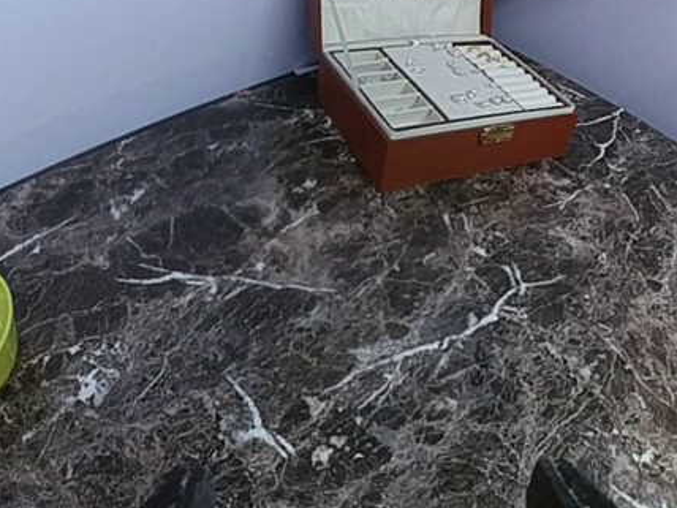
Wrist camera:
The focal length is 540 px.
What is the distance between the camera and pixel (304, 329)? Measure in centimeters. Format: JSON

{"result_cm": 38.5}

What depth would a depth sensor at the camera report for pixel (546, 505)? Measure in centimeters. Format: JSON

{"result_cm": 7.5}

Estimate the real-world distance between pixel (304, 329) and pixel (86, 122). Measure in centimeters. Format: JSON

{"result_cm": 32.4}

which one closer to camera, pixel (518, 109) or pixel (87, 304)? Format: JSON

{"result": "pixel (87, 304)"}

